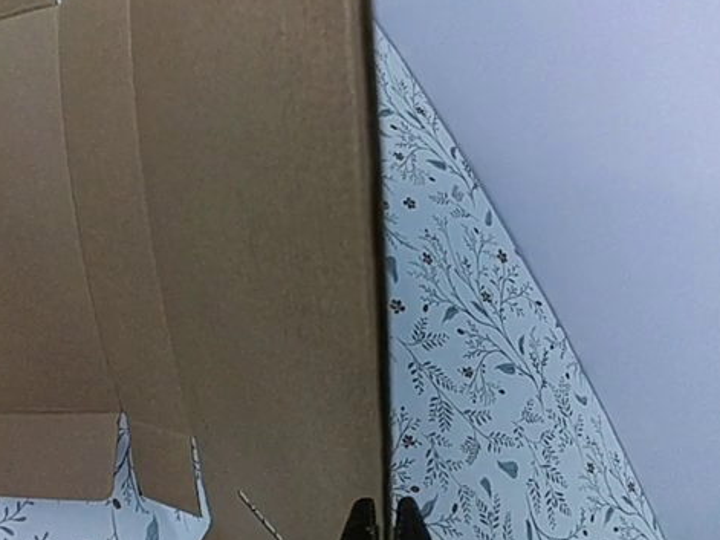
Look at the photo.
Operator: Which object lies further away from the lens, the spot at pixel (304, 48) or the spot at pixel (68, 43)? Answer in a sentence.
Robot: The spot at pixel (68, 43) is deeper.
Operator: Which object lies further away from the lens, the spot at pixel (100, 303) or the spot at pixel (651, 185)? Answer in a sentence.
Robot: The spot at pixel (651, 185) is deeper.
Operator: Which object lies further away from the lens, the spot at pixel (81, 530) or the spot at pixel (161, 112)? Answer in a sentence.
Robot: The spot at pixel (81, 530) is deeper.
Operator: Let me know the depth of the spot at pixel (170, 242). Measure in mm. A rough figure will do. Answer in a sentence.
Robot: I'd say 224 mm.
